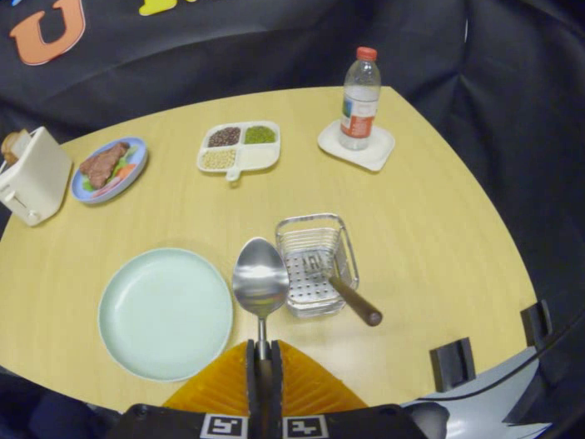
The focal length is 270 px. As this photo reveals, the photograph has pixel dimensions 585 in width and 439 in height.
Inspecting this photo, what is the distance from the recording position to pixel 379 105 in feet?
1.94

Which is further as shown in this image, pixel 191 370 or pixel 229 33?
pixel 229 33

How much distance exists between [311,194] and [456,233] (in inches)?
9.64

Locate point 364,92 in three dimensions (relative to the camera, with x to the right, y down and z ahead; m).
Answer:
(0.115, -0.227, 0.366)

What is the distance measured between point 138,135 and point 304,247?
0.55 metres

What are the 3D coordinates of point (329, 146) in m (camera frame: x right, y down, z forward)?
(0.070, -0.157, 0.484)

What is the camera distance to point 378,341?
10.98 inches

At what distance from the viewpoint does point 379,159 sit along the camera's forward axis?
45.6 cm

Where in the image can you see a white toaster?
[31,176]

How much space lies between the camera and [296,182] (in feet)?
1.44

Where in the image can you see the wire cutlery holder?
[314,261]

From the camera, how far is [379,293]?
0.32 metres

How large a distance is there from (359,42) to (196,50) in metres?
0.49

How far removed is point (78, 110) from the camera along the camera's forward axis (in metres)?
0.60

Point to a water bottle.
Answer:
[359, 99]

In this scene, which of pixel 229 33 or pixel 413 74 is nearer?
pixel 229 33

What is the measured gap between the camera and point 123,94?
62.7 centimetres

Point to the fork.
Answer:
(340,289)

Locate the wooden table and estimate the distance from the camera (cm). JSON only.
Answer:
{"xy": [442, 256], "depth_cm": 34.2}

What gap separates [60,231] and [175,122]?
0.41m

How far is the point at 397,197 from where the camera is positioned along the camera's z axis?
41.2cm

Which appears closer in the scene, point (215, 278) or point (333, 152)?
point (215, 278)

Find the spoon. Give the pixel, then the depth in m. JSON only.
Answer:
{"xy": [260, 280], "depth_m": 0.144}
